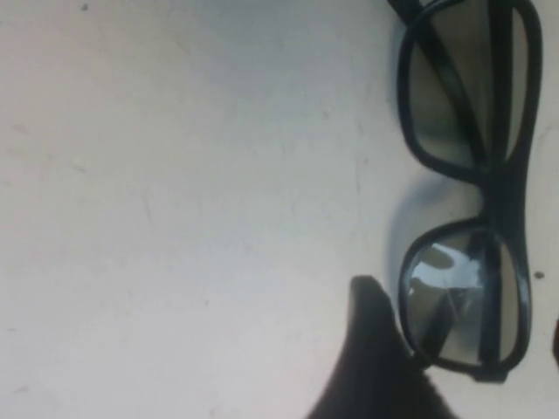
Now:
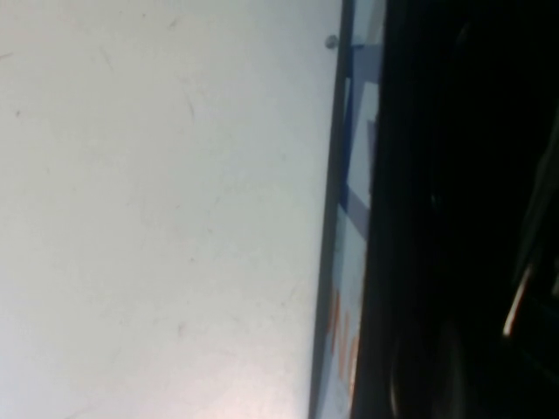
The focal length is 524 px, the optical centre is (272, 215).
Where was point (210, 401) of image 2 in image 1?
out of view
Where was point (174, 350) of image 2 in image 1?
out of view
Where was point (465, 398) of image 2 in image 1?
on the gripper
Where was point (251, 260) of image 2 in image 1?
out of view
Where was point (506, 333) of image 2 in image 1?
on the gripper
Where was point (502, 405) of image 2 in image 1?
on the gripper
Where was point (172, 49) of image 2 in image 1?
out of view
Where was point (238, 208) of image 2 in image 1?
out of view
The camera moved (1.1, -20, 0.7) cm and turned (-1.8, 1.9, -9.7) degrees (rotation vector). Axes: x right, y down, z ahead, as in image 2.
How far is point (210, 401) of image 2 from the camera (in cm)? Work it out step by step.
In image 1: out of view, so can't triangulate
Estimated depth ≈ 15.7 cm
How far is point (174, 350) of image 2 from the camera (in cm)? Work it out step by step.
In image 1: out of view, so can't triangulate
Estimated depth ≈ 15.2 cm
